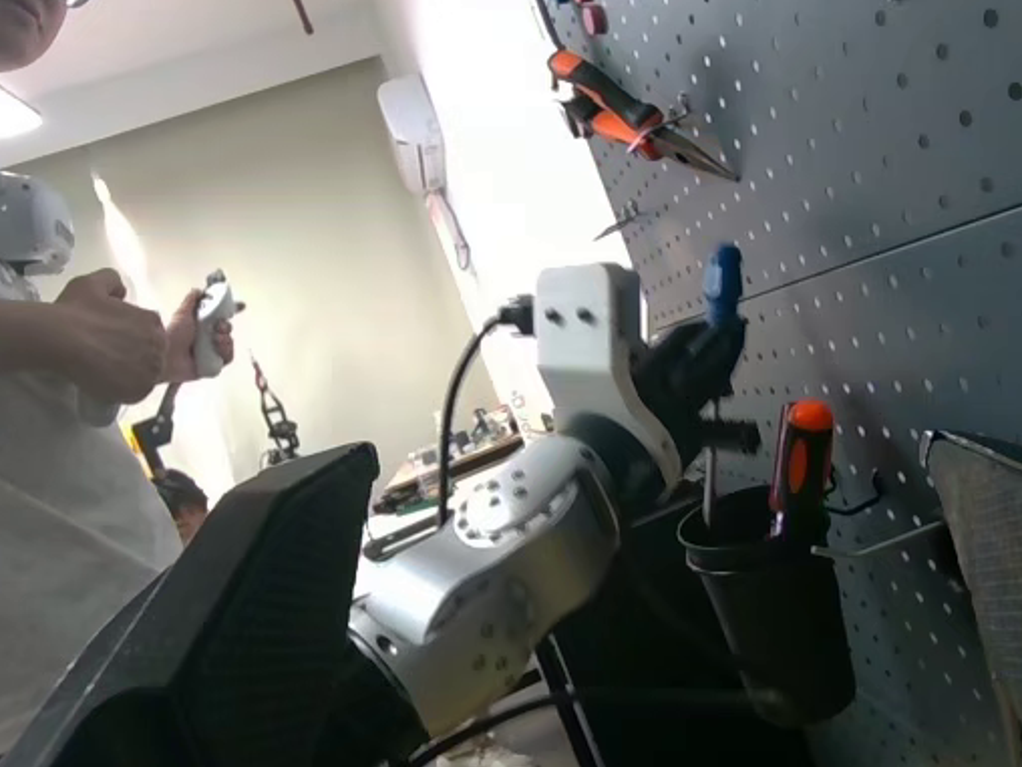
Q1. Wider than 13 cm? I mean the black cup. True or false?
A1. false

Q2. How long is the black cup at its longest point in centimeters?
A2. 13.2 cm

Q3. Need depth of the pliers from the camera. (Unit: centimeters)
A3. 50.3 cm

